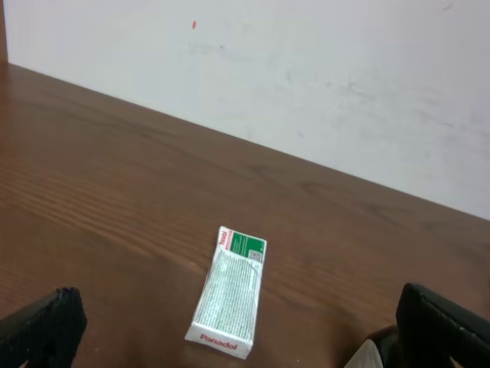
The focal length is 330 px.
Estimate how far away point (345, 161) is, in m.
0.597
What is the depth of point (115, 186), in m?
0.406
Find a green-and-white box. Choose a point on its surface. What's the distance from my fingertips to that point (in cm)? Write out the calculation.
Where the fingertips would meet: pixel (230, 302), depth ≈ 9.5 cm
Green-and-white box: pixel (223, 327), depth ≈ 25.0 cm
Ahead = object depth − fingertip depth = 25.0 − 9.5 = 15.5 cm
Right of the fingertips ≈ -0.7 cm
Down from the fingertips ≈ 7.4 cm
Straight-line distance = √(ahead² + right² + down²) = √(15.5² + (-0.7)² + 7.4²) = 17.2 cm
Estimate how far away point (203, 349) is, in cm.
26.0
